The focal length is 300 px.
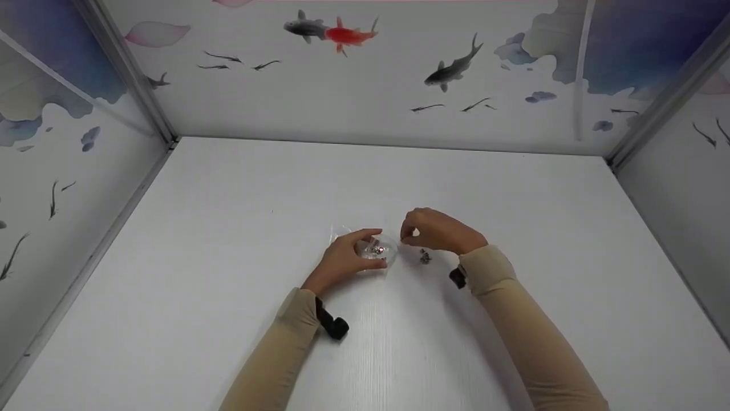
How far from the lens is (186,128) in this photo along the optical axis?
32.02 inches

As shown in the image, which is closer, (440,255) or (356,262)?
(356,262)

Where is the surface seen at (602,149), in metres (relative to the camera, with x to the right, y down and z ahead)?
(0.631, -0.144, 0.786)

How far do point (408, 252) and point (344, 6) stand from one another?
0.497m

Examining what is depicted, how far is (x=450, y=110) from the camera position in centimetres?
73.8

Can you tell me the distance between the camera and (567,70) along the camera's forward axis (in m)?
0.652

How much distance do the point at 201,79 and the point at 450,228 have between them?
2.154ft

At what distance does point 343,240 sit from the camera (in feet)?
1.786

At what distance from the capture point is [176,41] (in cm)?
65.3

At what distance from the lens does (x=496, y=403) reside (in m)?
0.443

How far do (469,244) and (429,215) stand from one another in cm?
8.1

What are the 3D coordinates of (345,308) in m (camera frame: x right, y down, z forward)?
(-0.025, 0.181, 0.528)

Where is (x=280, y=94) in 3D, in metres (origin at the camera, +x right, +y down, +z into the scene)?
(-0.189, -0.265, 0.725)

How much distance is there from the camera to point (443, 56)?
650mm

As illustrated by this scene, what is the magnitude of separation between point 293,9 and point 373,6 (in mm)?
158

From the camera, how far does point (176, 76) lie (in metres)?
0.715

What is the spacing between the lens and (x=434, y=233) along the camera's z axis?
480mm

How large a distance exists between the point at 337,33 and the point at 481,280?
0.548 m

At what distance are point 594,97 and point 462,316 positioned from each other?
0.591 meters
